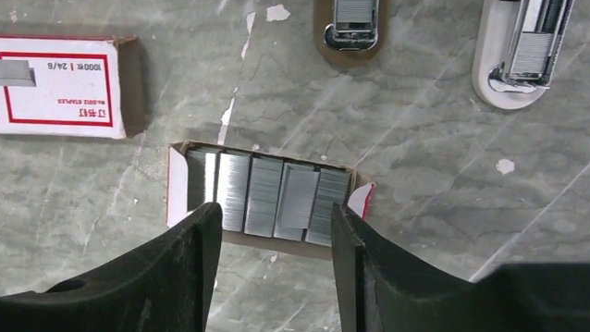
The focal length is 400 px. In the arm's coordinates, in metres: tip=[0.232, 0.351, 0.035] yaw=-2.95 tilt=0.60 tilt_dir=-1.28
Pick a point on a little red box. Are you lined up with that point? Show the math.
Little red box: pixel (34, 83)
Going straight down, the gripper lands at: (281, 196)
Error right in the picture ≈ -0.093 m
Error up in the picture ≈ 0.048 m
Picture right, in the arm's axes = (cos(yaw), sin(yaw)) = (cos(-2.95), sin(-2.95)) = (-0.982, -0.190)
Picture up, in the arm's axes = (-sin(yaw), cos(yaw)) = (0.190, -0.982)
Move = error right * picture right + error up * picture up = -0.093 * (-0.982, -0.190) + 0.048 * (0.190, -0.982) = (0.100, -0.029) m
Target = tip + move = (0.232, 0.351) + (0.100, -0.029) = (0.332, 0.322) m
Length of the move = sqrt(0.100^2 + (-0.029)^2) = 0.104 m
Lined up (within 0.02 m)? 0.104 >= 0.02, so no
